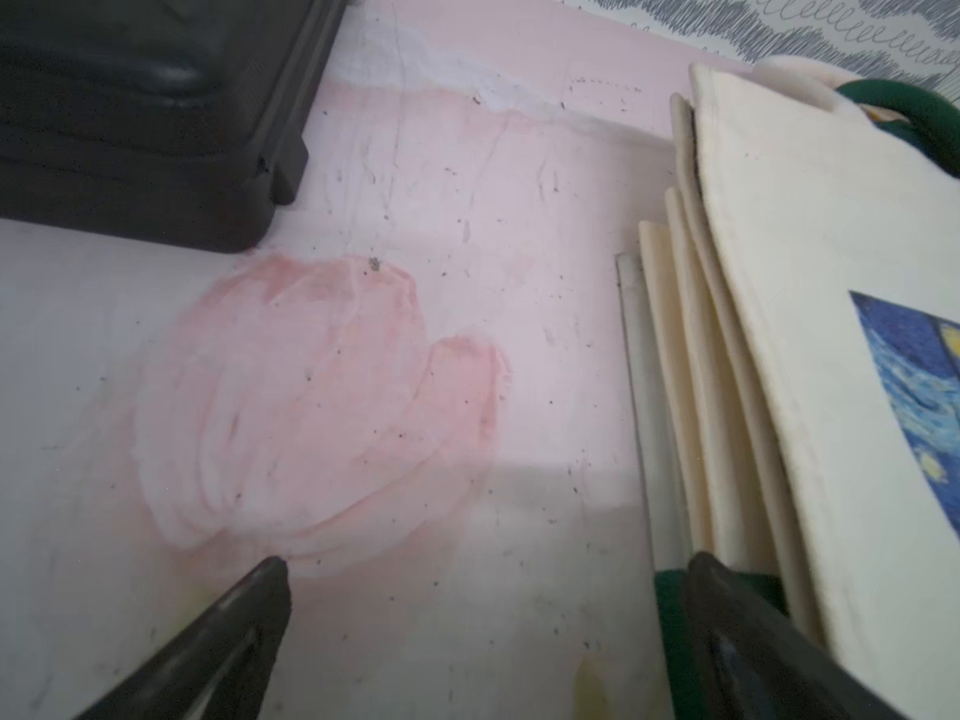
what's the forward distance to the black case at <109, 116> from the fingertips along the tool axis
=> 4.7 cm
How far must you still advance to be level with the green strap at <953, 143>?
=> 22.4 cm
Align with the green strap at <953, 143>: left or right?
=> right
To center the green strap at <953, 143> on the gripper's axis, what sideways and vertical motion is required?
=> right by 29.9 cm / up by 8.2 cm
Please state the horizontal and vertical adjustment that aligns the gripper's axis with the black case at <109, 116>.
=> left by 9.0 cm / up by 9.1 cm
